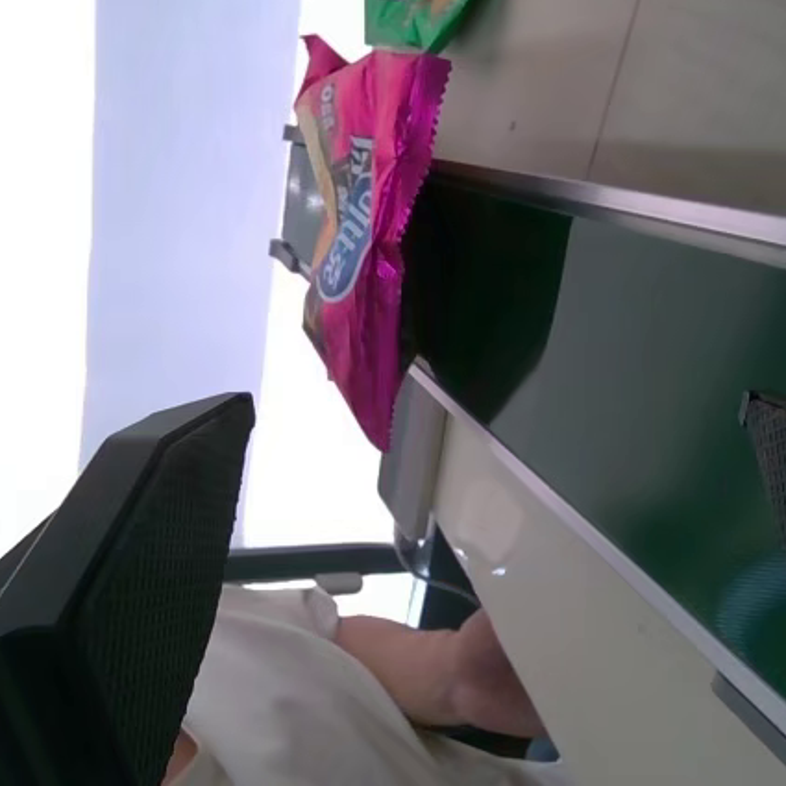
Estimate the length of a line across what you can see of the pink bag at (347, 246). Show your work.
Real size ≈ 12.8 cm
Edge pixels: (329, 369), (377, 50)
Size in pixels = √((377 − 329)² + (369 − 50)²) = 323 px
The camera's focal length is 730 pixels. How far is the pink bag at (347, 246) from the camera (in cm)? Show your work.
Depth = focal length × real size ÷ size in pixels = 730 × 12.8 ÷ 323 = 28.9 cm
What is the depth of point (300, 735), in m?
0.520
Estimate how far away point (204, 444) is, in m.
0.083
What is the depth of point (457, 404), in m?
0.278
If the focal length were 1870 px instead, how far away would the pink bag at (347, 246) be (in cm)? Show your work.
Depth = focal length × real size ÷ size in pixels = 1870 × 12.8 ÷ 323 = 74.1 cm
